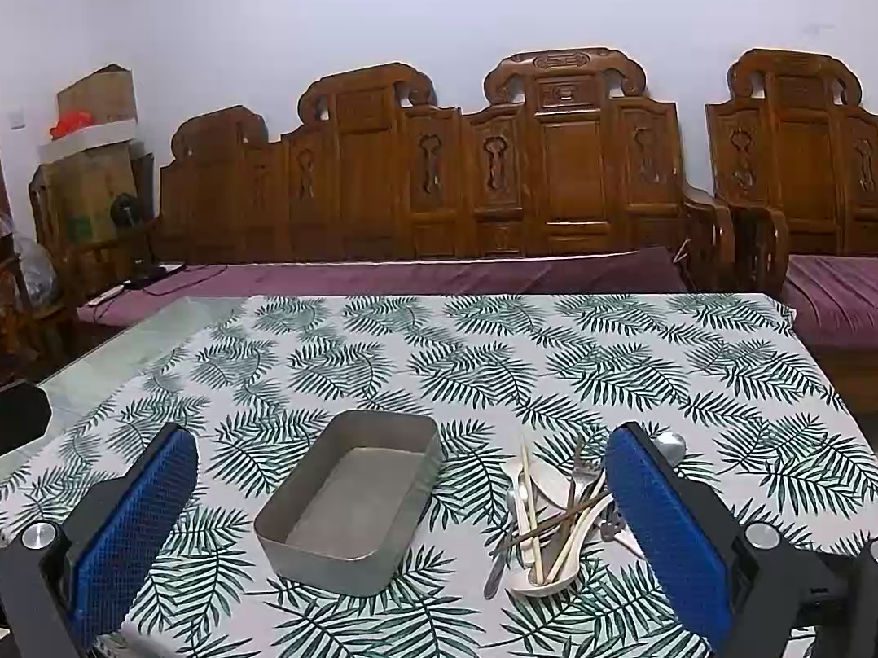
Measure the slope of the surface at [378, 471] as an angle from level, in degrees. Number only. 1
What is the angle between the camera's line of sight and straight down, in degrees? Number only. 65
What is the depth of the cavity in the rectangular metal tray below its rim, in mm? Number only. 50
